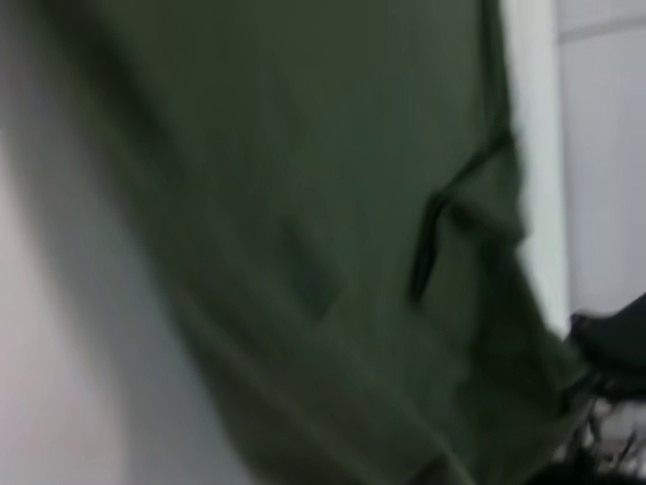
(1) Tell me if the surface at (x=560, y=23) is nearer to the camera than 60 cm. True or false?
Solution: False.
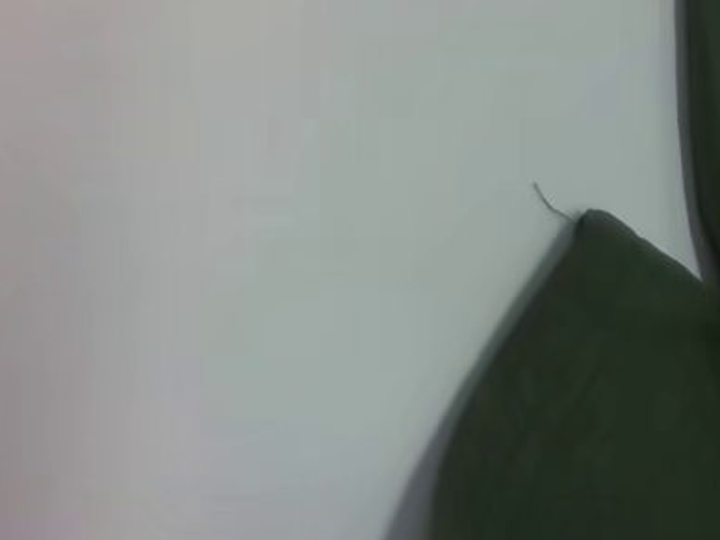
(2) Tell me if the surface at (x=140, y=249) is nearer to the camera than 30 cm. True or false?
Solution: True.
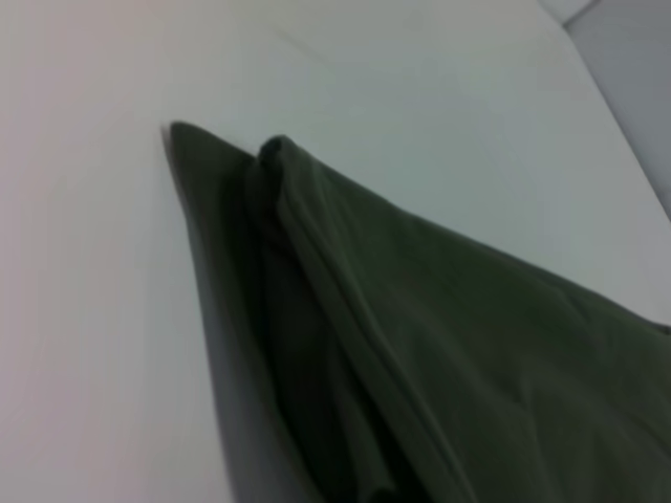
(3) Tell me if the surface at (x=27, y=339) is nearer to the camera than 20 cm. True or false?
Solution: True.
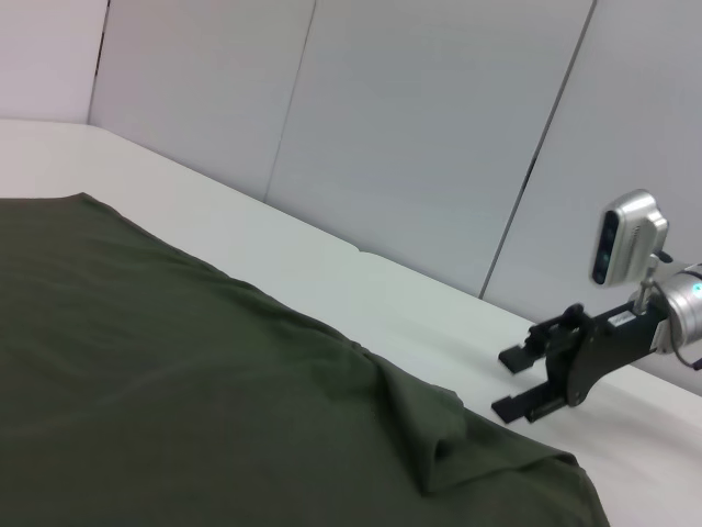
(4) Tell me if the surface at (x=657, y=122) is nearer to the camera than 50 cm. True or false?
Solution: False.
